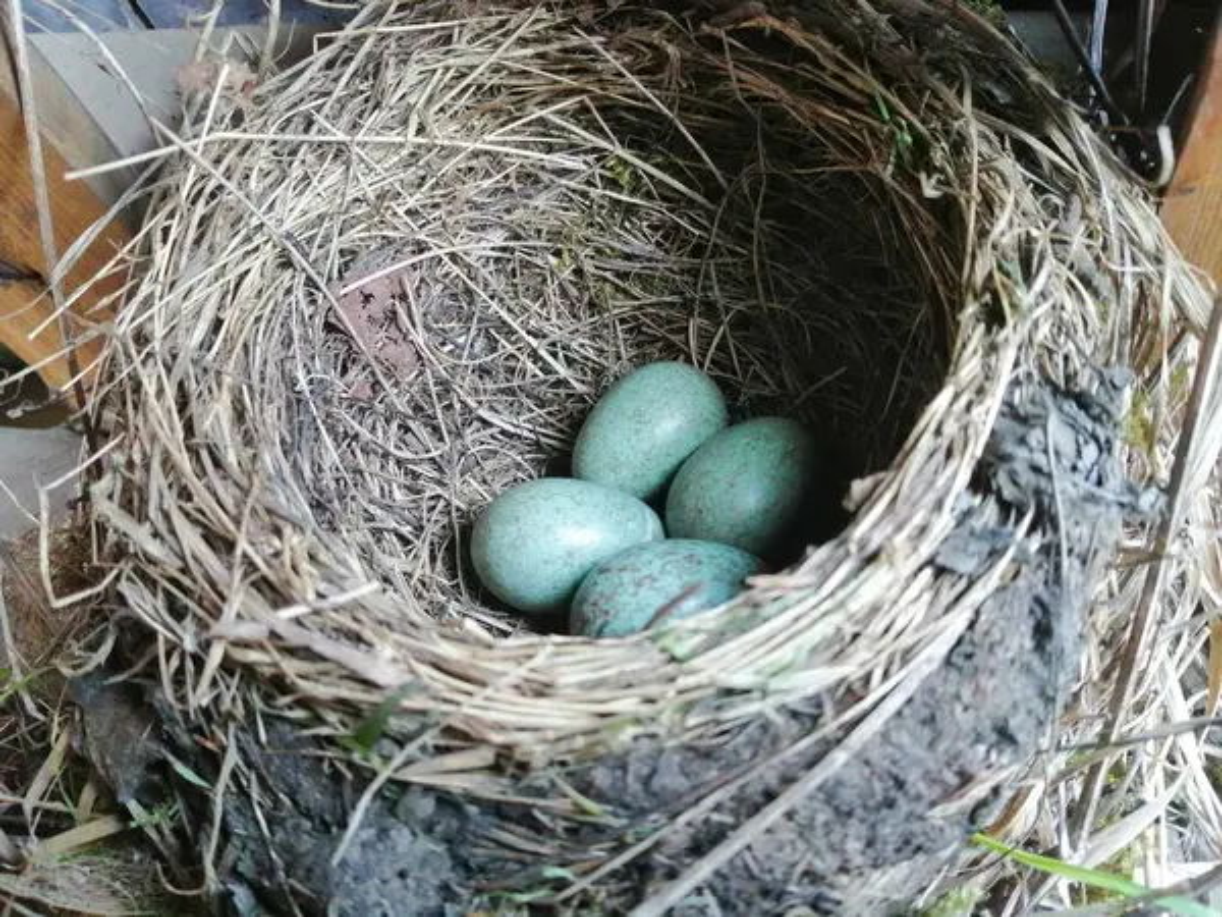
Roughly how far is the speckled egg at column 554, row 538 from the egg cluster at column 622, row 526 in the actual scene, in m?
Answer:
roughly 0.011 m
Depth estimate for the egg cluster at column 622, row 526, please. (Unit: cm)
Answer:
roughly 25.0 cm
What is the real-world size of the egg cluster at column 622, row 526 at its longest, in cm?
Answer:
roughly 5.2 cm
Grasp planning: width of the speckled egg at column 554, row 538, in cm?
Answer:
roughly 1.8 cm
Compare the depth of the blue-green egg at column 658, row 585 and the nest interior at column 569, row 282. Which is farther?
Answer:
the nest interior
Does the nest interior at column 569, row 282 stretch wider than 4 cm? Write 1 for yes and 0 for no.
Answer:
1
